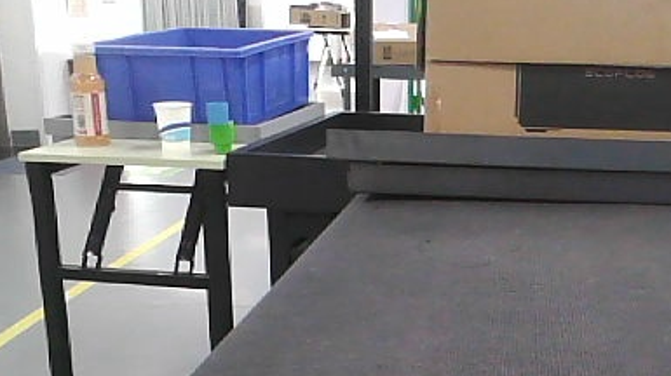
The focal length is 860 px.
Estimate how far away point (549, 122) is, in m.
1.069
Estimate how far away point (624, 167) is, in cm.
104.3
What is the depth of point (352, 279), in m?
0.774
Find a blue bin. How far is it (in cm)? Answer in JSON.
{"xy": [253, 70], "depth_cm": 183.3}
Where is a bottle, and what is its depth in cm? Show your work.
Position in the image: (86, 86)
Edge pixels: (83, 47), (93, 146)
Apparent span = √((93 − 83)² + (146 − 47)²) = 100 px
Physical span ≈ 19.4 cm
Distance from the camera = focal length × physical span / apparent span = 860 × 19.4 / 100 = 166.8 cm
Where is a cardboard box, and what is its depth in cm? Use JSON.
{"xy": [548, 44], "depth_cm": 104.9}
